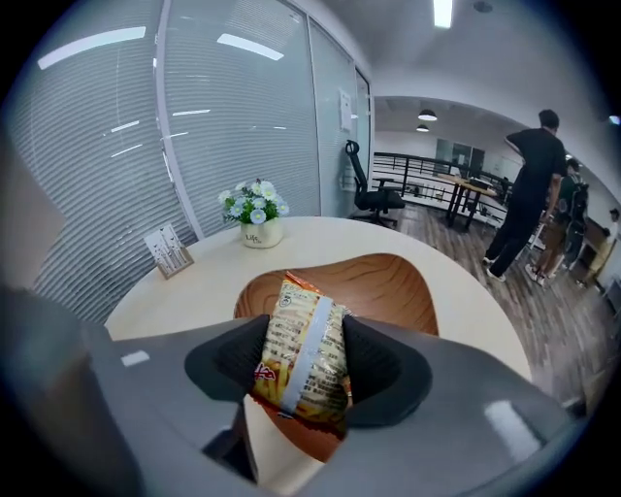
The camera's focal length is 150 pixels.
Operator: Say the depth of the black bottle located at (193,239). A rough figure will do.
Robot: not in view
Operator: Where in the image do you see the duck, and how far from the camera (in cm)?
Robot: not in frame
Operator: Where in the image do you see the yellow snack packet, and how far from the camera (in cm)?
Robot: (303,354), 7 cm
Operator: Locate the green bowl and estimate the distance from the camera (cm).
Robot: green bowl not visible
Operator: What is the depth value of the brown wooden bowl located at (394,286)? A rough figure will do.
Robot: 20 cm
